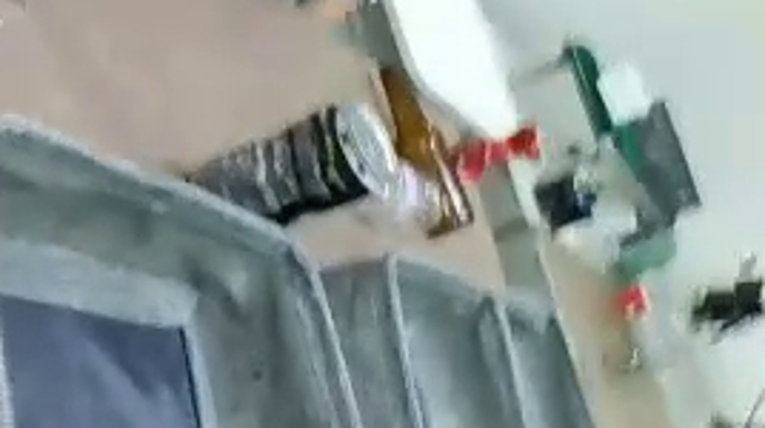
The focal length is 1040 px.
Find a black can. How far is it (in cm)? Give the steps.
Location: (326, 161)
Edge pixels: (283, 131), (305, 214)
Apparent size = √((305 - 283)² + (214 - 131)²) = 86 px
True size ≈ 5.1 cm
Distance from the camera = focal length × true size / apparent size = 1040 × 5.1 / 86 = 61.7 cm
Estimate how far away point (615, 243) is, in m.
2.889
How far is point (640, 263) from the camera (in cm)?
298.2
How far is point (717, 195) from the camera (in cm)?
363.0
